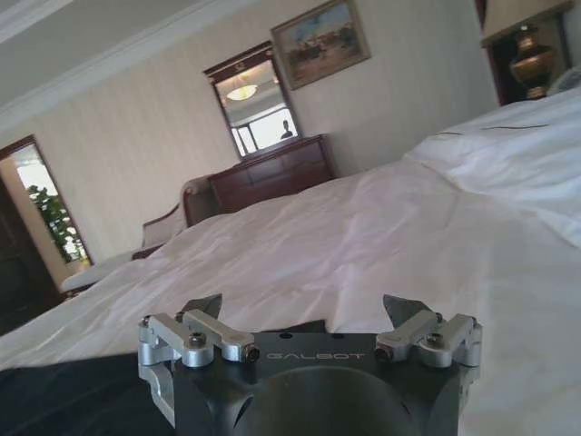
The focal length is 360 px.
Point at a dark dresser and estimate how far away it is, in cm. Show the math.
Position in the image: (297, 165)
Edges: (215, 194), (328, 156)
Size in the image = √((328 − 215)² + (194 − 156)²) = 119 px
Real size ≈ 112.0 cm
Distance = focal length × real size / size in the image = 360 × 112.0 / 119 = 338.8 cm
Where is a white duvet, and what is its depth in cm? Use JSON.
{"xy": [465, 227], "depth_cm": 50.5}
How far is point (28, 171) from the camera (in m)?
4.58
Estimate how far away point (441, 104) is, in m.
3.25
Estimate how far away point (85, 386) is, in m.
0.45
